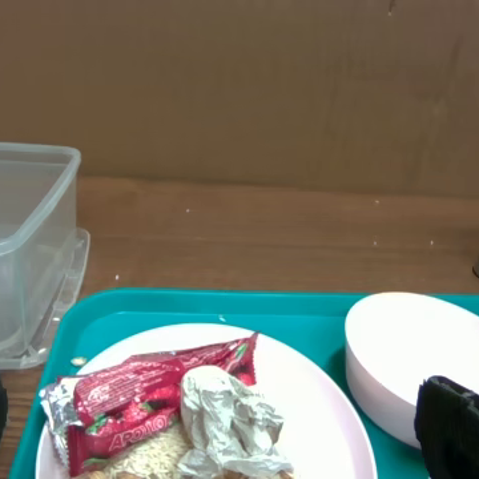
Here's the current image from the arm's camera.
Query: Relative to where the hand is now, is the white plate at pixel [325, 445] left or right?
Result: right
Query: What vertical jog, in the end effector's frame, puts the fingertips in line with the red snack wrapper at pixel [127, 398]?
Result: 11 centimeters down
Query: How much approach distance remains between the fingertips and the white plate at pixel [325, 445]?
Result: 11 centimeters
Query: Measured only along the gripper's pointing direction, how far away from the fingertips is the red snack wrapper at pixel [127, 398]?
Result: 10 centimeters
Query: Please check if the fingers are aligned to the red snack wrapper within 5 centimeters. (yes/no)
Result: no
